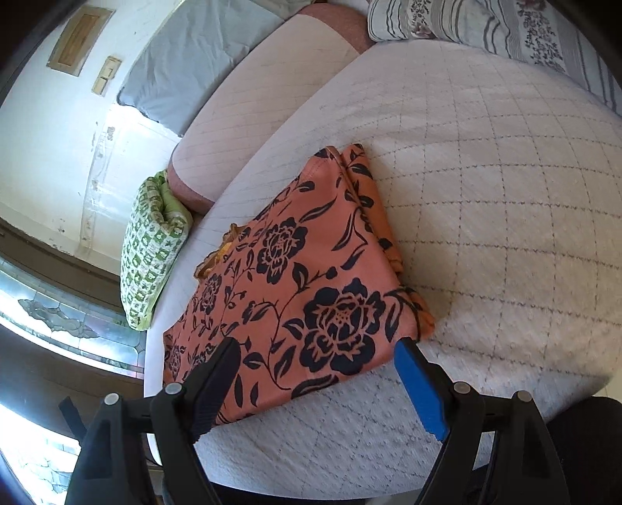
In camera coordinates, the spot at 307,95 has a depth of four hundred eighty millimetres.
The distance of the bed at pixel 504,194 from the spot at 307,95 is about five hundred forty-six millimetres.
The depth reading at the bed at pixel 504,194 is one hundred twenty-one millimetres.
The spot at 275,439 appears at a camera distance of one hundred eighty-three millimetres.
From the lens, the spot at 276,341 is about one hundred ninety-one millimetres away.
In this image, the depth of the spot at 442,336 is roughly one hundred twenty-seven millimetres.
